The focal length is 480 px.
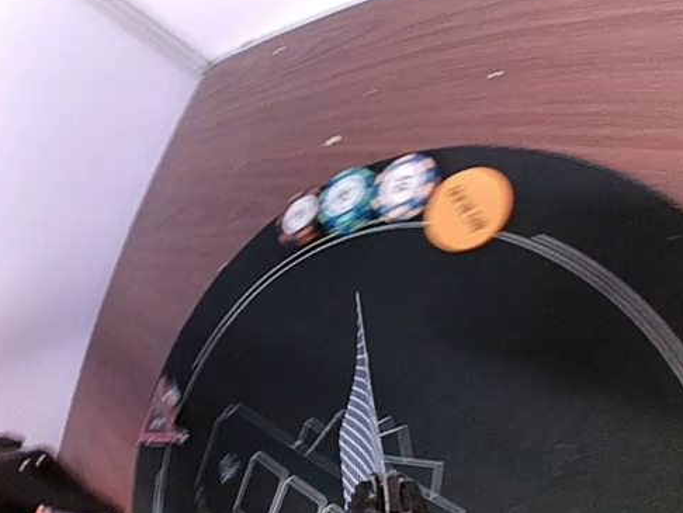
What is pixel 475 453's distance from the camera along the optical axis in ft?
0.655

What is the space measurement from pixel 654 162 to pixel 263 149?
13.15 inches

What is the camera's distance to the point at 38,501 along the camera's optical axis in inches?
8.25

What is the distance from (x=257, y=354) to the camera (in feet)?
1.064

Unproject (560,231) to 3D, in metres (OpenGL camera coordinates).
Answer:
(0.105, 0.012, -0.212)

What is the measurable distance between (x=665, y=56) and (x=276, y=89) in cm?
36.9

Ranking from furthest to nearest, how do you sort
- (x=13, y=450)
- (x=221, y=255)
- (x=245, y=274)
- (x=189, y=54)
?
(x=189, y=54), (x=221, y=255), (x=245, y=274), (x=13, y=450)

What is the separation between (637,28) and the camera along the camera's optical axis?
0.720ft

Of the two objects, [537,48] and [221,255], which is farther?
[221,255]

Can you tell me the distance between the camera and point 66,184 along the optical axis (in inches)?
23.09

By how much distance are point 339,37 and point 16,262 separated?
50.0 cm

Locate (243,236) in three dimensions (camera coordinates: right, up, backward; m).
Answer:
(-0.083, 0.016, -0.398)

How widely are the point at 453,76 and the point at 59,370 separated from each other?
0.622 meters

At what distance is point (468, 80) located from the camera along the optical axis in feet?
0.967

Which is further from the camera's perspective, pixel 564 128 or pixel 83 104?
pixel 83 104

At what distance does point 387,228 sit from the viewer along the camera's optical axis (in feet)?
0.947

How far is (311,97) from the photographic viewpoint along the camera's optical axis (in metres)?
0.417

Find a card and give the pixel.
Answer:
(360, 406)
